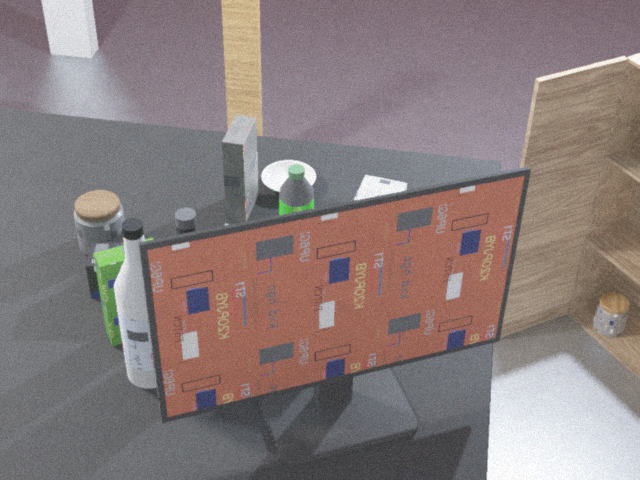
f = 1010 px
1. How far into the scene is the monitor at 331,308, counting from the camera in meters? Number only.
1.40
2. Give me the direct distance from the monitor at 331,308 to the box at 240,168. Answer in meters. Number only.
0.51
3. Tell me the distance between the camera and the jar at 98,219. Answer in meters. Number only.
1.77
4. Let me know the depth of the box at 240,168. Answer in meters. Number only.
1.83
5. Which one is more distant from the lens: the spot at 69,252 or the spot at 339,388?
spot at 69,252
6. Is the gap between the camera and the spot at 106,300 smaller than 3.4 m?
yes
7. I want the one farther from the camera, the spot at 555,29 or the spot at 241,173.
spot at 555,29
